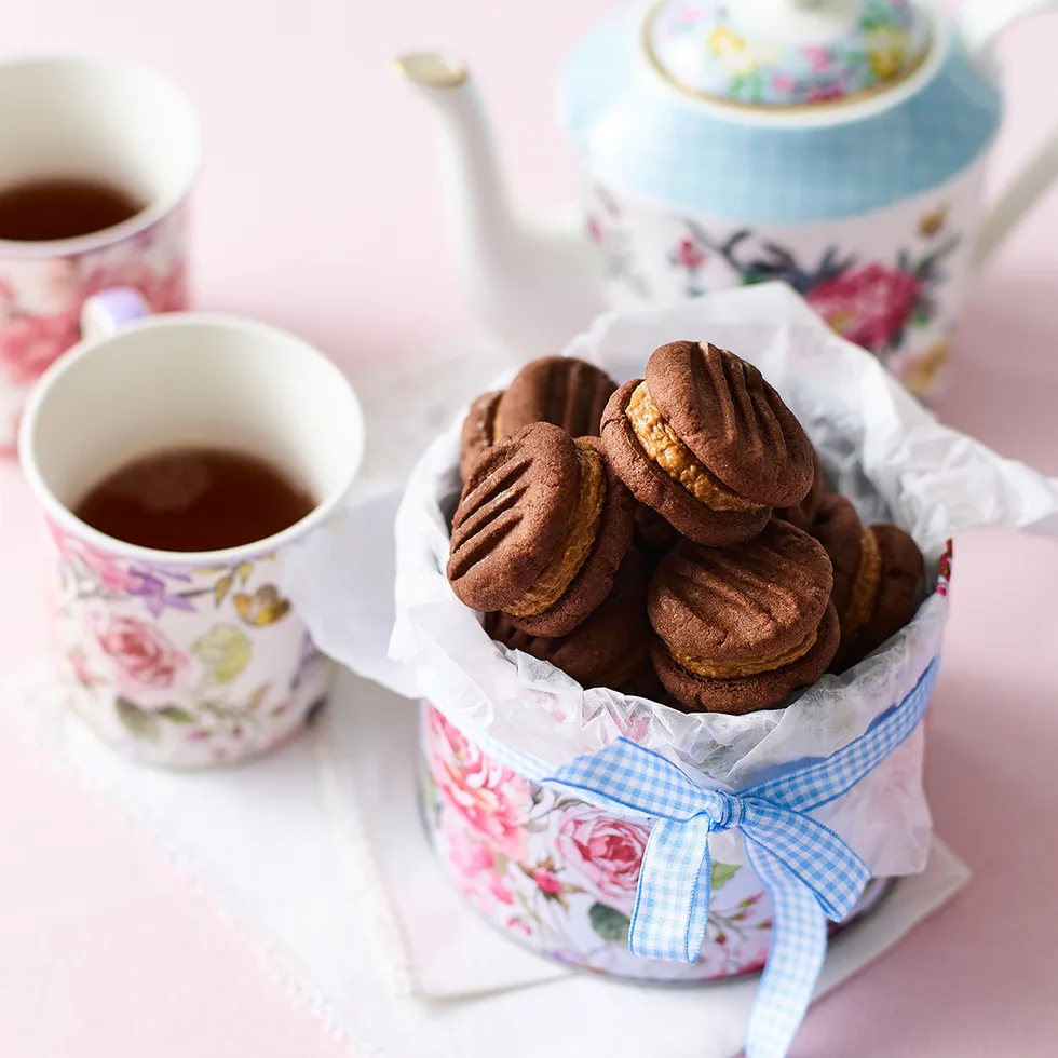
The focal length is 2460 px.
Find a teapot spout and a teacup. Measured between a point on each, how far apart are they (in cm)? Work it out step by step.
Teapot spout: pixel (490, 233), depth ≈ 72.1 cm
Teacup: pixel (185, 608), depth ≈ 62.7 cm
Offset in the image plane ≈ 13.1 cm
Depth offset = 72.1 - 62.7 = 9.4 cm
Straight-line distance = √(offset in the image plane² + depth offset²) = √(13.1² + 9.4²) = 16.1 cm
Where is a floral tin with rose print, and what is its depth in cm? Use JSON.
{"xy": [571, 868], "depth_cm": 60.0}
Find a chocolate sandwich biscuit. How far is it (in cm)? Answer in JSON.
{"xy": [706, 443], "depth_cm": 54.0}
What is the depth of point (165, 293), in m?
0.729
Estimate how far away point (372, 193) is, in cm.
84.7
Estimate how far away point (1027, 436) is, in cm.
76.3
